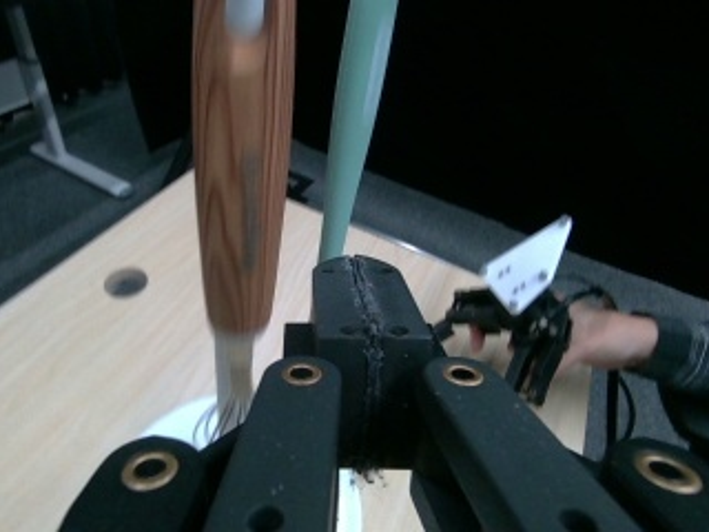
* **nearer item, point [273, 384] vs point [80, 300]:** point [273, 384]
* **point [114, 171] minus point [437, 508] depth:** 1774 mm
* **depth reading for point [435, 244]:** 1651 mm
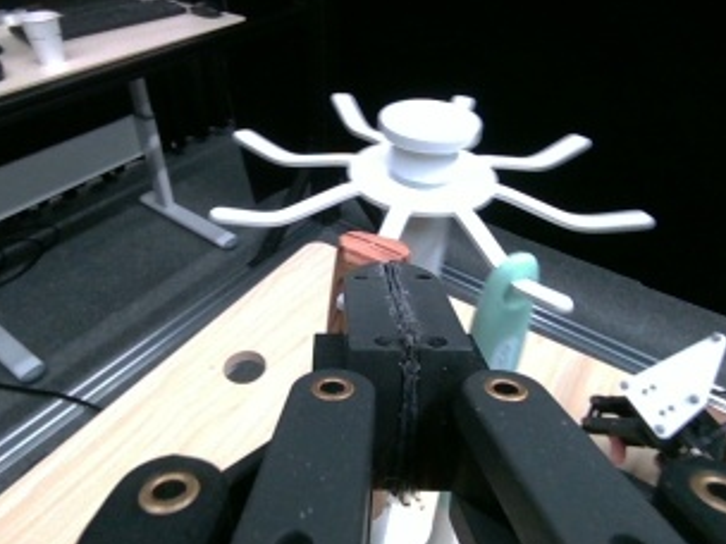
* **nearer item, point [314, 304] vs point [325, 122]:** point [314, 304]
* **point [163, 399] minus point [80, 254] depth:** -1273 mm
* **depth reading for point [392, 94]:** 1587 mm
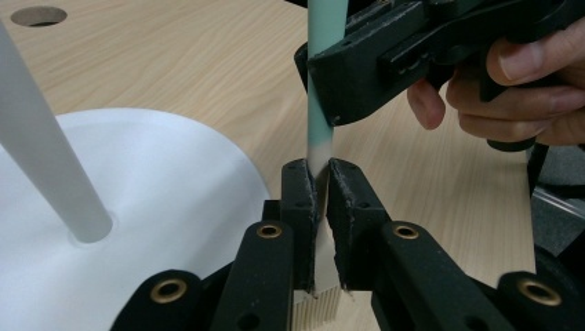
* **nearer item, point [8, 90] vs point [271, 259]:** point [271, 259]
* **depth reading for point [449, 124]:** 308 mm
